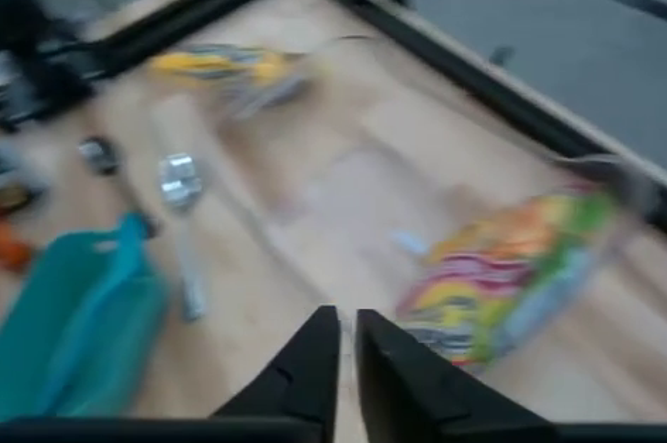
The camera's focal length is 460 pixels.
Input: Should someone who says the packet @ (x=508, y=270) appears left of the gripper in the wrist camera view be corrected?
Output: yes
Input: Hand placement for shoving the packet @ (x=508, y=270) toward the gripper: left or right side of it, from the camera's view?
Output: right
